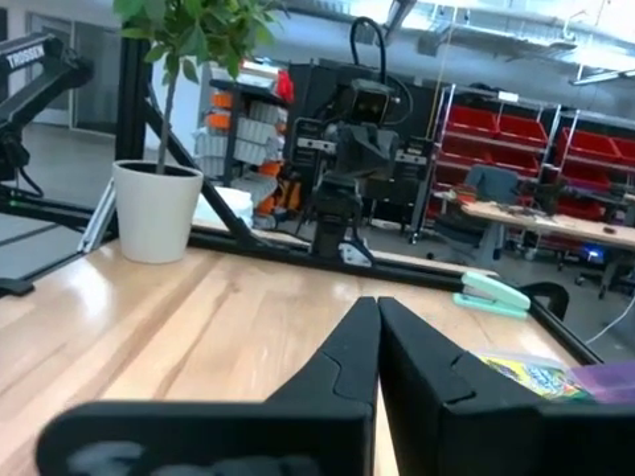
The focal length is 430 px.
Does the spot at pixel 550,266 lie farther from the camera than the spot at pixel 197,21?
A) No
B) Yes
B) Yes

the spot at pixel 241,128 or the spot at pixel 191,183 nearer to camera
A) the spot at pixel 241,128
B) the spot at pixel 191,183
B) the spot at pixel 191,183

how much further back is the spot at pixel 531,60 compared to the spot at pixel 253,172
A) 5.8 feet
B) 2.9 feet
C) 11.5 feet
D) 1.5 feet
A) 5.8 feet

Looking at this photo, what's the depth of the spot at pixel 343,142?
A) 1.7 feet
B) 3.6 feet
A) 1.7 feet

distance from the spot at pixel 531,60 to the spot at pixel 253,172?
A) 26.5 feet
B) 12.1 feet
C) 5.6 feet
B) 12.1 feet

